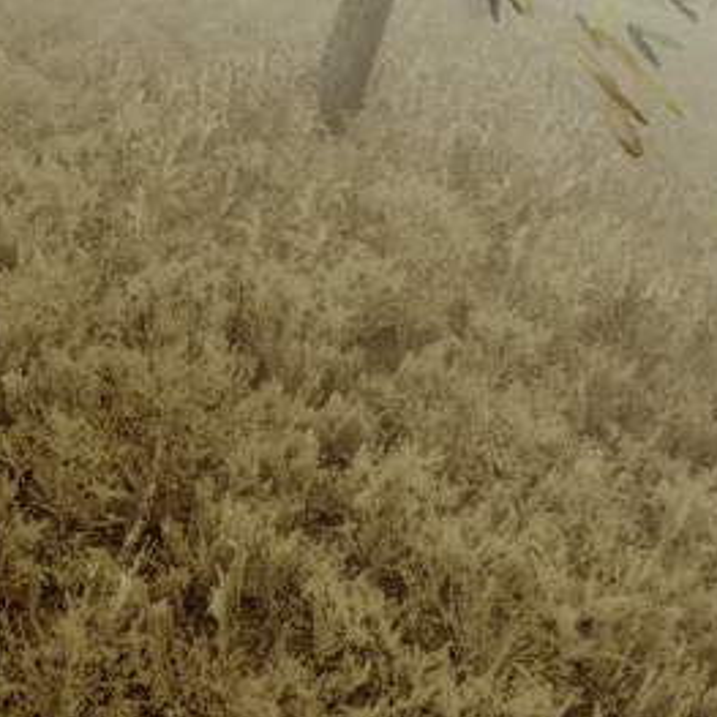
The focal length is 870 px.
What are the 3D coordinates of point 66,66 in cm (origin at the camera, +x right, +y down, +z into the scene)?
(-250, -250, 692)

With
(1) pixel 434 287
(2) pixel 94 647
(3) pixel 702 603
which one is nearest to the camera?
(2) pixel 94 647

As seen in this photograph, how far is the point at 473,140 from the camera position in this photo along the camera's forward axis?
7.49 m

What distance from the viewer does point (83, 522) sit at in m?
3.54

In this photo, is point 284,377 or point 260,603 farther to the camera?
point 284,377

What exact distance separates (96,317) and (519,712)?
8.29 ft

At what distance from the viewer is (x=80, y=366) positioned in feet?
11.8

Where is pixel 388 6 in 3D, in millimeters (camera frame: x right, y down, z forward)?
(243, -2907, 7011)

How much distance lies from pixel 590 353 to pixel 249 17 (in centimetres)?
627

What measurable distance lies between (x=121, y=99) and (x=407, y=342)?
2.76 meters

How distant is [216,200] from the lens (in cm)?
532

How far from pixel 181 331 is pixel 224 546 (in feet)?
4.59

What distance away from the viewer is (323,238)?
4.91m

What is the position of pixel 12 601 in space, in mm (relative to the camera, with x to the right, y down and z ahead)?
(-1311, 903, 3276)

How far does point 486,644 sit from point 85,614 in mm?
1448

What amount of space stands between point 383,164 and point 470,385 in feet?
7.62

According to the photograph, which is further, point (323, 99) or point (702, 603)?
point (323, 99)

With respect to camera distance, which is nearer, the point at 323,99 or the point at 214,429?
the point at 214,429

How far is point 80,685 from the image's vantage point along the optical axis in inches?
115

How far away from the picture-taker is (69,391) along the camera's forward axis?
3999 mm

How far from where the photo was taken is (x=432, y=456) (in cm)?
394

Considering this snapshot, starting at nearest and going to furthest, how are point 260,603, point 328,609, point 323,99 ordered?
point 328,609
point 260,603
point 323,99

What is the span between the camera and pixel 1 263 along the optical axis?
15.8ft
